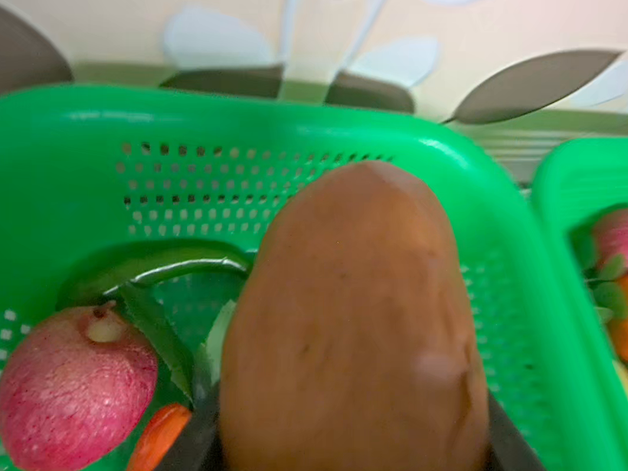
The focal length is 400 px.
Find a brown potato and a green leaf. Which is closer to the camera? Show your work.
Brown potato: at (354, 421), depth ≈ 6.3 cm
Green leaf: at (614, 268), depth ≈ 28.8 cm
Compare the depths: 6.3 < 28.8
Closer: brown potato
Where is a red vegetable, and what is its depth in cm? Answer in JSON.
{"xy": [169, 421], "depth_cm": 16.4}
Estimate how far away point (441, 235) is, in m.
0.085
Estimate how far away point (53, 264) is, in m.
0.181
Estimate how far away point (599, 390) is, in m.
0.175
